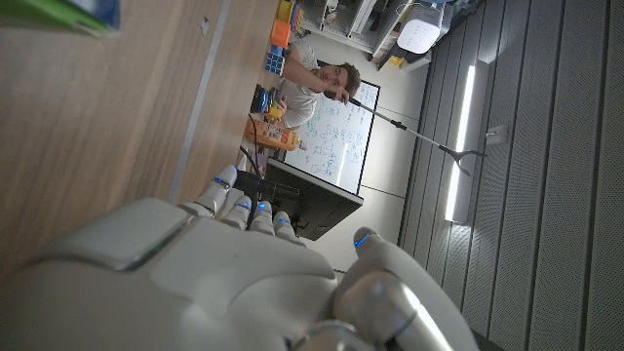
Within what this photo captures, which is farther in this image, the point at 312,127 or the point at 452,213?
the point at 312,127

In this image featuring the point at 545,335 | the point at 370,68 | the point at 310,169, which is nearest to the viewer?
the point at 545,335

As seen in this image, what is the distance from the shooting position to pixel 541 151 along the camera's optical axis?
4.105ft

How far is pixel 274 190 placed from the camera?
56.2 cm

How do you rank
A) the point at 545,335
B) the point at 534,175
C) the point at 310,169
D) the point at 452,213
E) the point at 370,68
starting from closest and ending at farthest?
the point at 545,335
the point at 534,175
the point at 452,213
the point at 310,169
the point at 370,68

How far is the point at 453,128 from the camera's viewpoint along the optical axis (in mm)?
1956

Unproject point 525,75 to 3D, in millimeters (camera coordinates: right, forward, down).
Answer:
(1443, 1435, -646)

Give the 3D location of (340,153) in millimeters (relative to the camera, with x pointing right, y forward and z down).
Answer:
(319, 2089, -244)

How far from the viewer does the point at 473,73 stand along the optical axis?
5.610ft

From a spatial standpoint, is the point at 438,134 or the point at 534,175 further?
the point at 438,134

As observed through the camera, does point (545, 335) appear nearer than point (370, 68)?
Yes

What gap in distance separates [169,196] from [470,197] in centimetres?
198.6

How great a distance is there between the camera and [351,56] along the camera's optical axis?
7.954ft

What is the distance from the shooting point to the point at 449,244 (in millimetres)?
1726

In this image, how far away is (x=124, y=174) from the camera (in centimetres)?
15.8

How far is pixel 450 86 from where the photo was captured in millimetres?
2110

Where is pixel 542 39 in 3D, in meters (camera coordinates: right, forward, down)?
(1.494, 1.376, -0.831)

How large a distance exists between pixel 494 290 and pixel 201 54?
184.2cm

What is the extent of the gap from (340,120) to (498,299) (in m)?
1.67

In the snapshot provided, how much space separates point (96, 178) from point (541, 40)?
2.21 meters

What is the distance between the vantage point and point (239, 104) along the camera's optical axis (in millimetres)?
418

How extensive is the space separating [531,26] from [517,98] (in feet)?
1.53

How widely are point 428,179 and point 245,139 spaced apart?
1.99 metres
